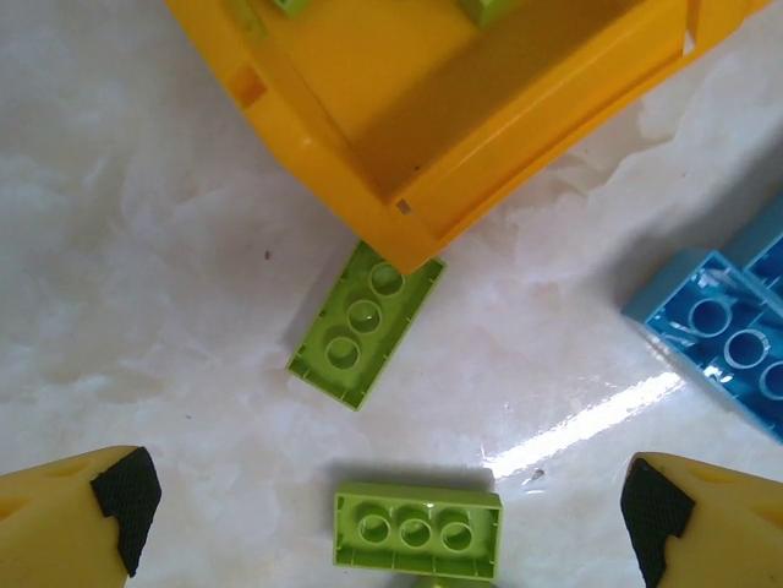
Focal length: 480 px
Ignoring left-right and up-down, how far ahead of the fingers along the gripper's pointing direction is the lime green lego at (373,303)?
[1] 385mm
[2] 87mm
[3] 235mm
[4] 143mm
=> 2
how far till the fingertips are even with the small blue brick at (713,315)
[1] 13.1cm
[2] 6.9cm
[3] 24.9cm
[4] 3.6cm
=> 2
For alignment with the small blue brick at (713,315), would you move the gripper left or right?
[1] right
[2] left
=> 1
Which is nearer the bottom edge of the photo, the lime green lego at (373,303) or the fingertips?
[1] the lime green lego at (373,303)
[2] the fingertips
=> 2
